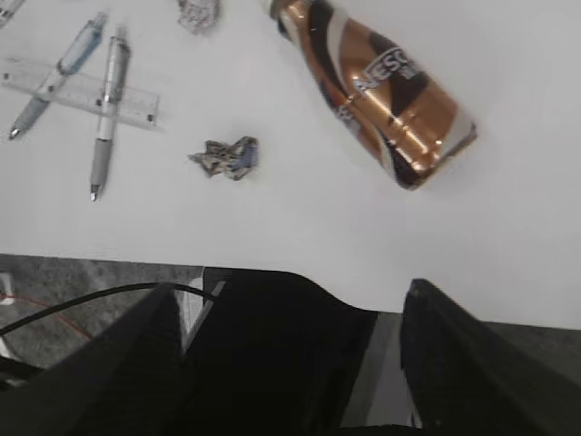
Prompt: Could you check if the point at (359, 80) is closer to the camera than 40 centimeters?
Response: Yes

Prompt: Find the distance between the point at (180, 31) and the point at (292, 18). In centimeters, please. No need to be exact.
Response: 11

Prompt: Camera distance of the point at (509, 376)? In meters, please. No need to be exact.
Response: 0.07

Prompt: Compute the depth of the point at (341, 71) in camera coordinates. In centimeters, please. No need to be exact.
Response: 26

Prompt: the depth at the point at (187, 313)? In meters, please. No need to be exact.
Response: 1.26

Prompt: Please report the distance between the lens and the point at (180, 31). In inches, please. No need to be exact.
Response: 14

